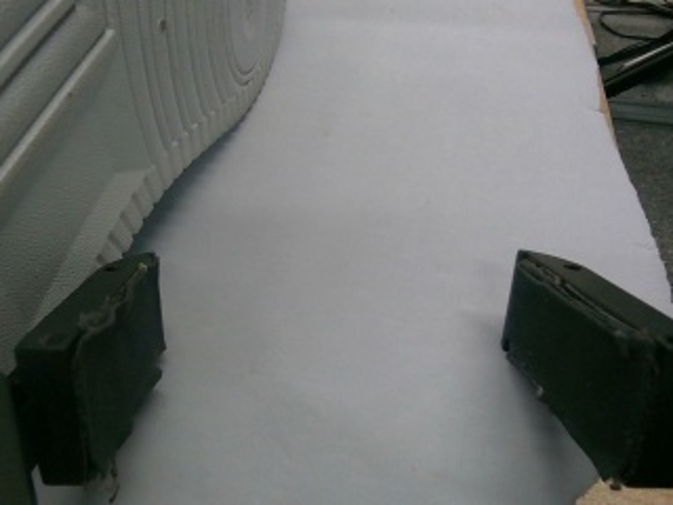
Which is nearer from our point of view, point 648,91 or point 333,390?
point 333,390

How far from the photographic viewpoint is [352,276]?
4.69 inches

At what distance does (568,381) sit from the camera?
0.079m

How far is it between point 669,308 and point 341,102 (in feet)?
0.369

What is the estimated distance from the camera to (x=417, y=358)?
107 millimetres

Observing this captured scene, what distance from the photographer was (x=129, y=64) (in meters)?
0.088

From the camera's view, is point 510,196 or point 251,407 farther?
point 510,196

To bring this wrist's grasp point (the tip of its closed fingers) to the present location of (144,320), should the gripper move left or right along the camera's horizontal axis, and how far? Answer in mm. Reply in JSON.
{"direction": "left", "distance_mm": 32}

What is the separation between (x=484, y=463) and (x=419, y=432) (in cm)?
1.3

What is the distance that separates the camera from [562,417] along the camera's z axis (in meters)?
0.081

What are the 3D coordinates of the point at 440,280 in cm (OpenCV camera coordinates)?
(2.6, 0.7, 11.9)

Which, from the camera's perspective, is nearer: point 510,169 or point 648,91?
point 510,169

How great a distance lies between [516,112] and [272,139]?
0.275 feet

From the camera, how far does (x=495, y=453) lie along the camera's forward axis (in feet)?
0.312

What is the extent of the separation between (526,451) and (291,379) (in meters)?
0.050

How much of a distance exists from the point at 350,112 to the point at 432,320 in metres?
0.083

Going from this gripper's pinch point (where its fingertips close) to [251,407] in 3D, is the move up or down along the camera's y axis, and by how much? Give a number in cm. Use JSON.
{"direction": "down", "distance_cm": 2.7}

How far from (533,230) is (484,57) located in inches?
3.40

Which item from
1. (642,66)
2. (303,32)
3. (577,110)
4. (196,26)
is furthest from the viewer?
(642,66)

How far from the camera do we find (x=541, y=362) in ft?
0.279

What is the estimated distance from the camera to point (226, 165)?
0.468 ft

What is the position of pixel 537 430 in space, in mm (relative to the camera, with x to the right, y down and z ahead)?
(41, 37, 98)

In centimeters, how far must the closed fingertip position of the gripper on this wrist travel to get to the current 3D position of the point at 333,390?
2.7

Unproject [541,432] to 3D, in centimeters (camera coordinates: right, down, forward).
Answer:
(4.2, 3.7, 9.8)

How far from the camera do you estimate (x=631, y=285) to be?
4.74 inches

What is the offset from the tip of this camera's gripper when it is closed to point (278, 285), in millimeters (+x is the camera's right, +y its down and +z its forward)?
(-13, 2, 4)

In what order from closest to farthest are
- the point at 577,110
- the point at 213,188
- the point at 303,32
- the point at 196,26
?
the point at 196,26 → the point at 213,188 → the point at 577,110 → the point at 303,32
